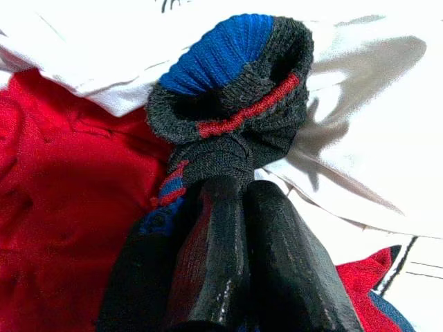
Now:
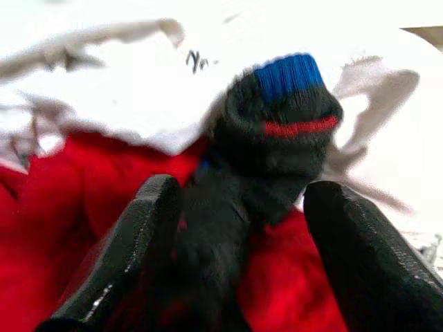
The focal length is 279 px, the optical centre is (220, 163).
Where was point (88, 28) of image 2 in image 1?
out of view
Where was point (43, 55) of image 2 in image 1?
out of view
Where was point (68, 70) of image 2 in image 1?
out of view
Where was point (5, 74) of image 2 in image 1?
out of view
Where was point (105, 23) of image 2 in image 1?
out of view
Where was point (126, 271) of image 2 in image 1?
on the gripper
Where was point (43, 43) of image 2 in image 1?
out of view
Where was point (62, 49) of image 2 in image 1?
out of view
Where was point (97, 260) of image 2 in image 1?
on the gripper
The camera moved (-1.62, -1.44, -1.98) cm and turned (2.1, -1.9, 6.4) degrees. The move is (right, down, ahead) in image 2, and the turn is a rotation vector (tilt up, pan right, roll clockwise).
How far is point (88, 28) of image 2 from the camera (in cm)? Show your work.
Same point in image 1: out of view, so can't triangulate
Depth by eye: about 13.5 cm
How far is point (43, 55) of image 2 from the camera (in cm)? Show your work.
Same point in image 1: out of view, so can't triangulate
Depth by eye: about 13.8 cm
